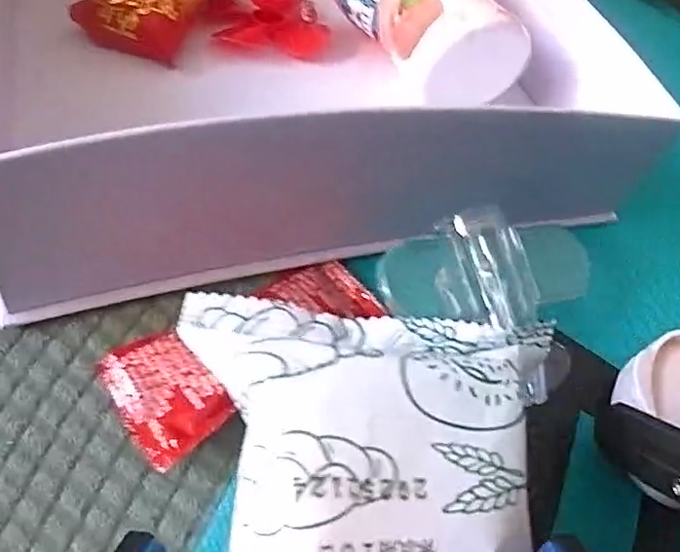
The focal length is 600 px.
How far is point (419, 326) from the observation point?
0.122 m

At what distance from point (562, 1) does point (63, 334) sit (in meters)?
0.228

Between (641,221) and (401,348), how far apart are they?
0.175 m

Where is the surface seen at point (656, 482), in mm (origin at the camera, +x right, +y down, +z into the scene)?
(85, 53, 137)

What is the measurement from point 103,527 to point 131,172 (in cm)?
8.1

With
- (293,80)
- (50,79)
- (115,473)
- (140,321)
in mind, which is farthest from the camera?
(293,80)

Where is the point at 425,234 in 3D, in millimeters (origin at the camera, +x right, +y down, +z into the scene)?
(27, -14, 188)

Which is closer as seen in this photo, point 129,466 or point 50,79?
point 129,466

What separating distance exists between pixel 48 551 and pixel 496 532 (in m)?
0.101

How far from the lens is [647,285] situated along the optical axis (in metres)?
0.218

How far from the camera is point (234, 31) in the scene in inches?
8.79

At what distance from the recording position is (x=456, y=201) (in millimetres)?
178

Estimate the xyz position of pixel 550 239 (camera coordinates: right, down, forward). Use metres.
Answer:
(0.066, -0.013, 0.182)

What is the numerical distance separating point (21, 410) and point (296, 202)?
0.289 feet

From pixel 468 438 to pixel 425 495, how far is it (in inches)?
0.57

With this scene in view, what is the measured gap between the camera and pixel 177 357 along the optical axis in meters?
0.147

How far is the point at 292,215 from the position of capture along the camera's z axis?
0.156 m

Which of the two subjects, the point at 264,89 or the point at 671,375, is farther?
the point at 264,89

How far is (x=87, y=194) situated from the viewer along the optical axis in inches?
4.74

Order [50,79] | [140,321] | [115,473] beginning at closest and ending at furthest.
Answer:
[115,473] → [140,321] → [50,79]

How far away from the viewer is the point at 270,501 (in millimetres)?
99

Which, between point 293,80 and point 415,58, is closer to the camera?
point 415,58

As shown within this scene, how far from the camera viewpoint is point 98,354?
0.148 meters
